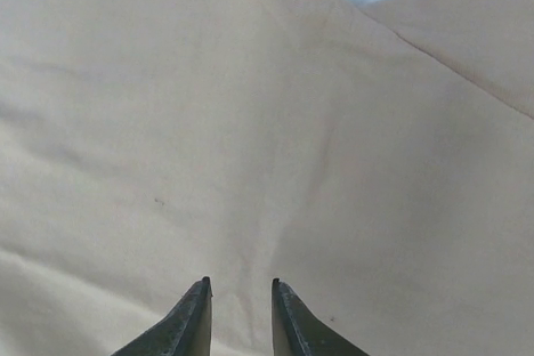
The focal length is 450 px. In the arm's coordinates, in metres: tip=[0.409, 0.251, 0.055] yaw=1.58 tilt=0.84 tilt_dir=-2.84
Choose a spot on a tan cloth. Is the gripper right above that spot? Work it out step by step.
Tan cloth: pixel (118, 129)
Going straight down, the gripper lands at: (269, 274)
Offset right in the image ≈ -0.069 m
Offset up in the image ≈ 0.063 m
Image right, in the arm's axes = (cos(yaw), sin(yaw)) = (cos(1.58), sin(1.58)) = (-0.009, 1.000)
Image up, in the arm's axes = (-sin(yaw), cos(yaw)) = (-1.000, -0.009)
Move = offset right × image right + offset up × image up = -0.069 × (-0.009, 1.000) + 0.063 × (-1.000, -0.009) = (-0.062, -0.070) m
Goal = tip + move = (0.409, 0.251) + (-0.062, -0.070) = (0.347, 0.181) m
Distance to move = √((-0.062)² + (-0.070)²) = 0.094 m
Lined up (within 0.02 m)? 0.094 ≥ 0.02, so no
